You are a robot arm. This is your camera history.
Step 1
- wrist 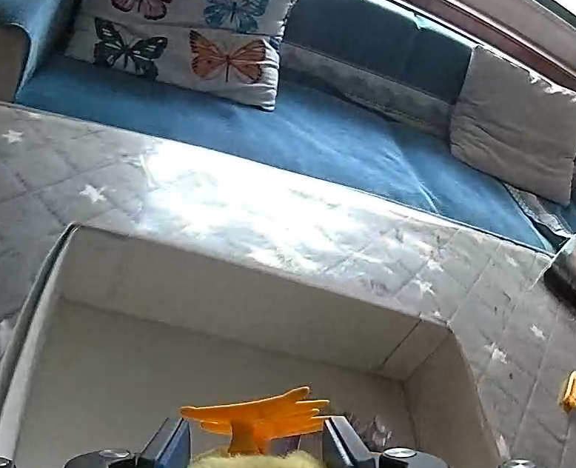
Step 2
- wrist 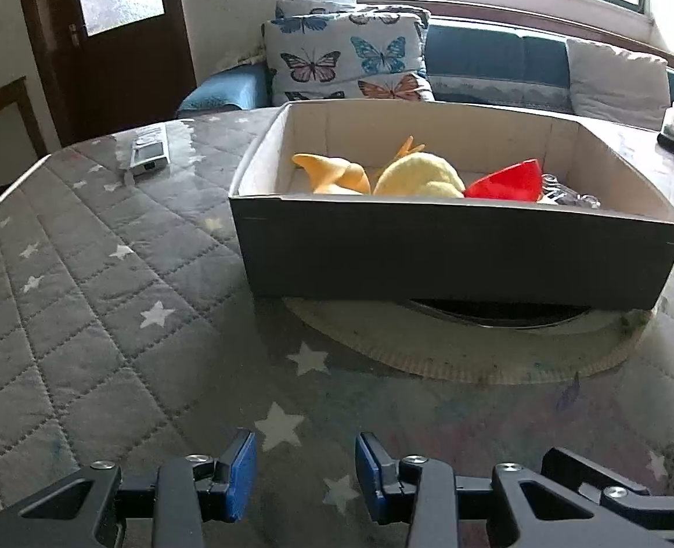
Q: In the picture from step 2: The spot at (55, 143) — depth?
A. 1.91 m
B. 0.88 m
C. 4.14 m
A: A
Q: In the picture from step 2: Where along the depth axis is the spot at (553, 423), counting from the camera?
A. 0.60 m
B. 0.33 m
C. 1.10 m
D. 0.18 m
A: D
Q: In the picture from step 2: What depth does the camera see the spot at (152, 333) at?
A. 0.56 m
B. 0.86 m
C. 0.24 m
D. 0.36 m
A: C
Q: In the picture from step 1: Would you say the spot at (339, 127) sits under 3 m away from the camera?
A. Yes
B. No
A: A
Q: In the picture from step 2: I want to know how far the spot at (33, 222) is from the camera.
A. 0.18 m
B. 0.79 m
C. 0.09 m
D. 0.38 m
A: D
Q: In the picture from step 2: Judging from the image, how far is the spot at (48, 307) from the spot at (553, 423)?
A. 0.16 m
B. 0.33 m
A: B
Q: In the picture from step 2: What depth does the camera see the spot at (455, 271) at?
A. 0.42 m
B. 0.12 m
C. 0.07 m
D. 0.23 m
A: D
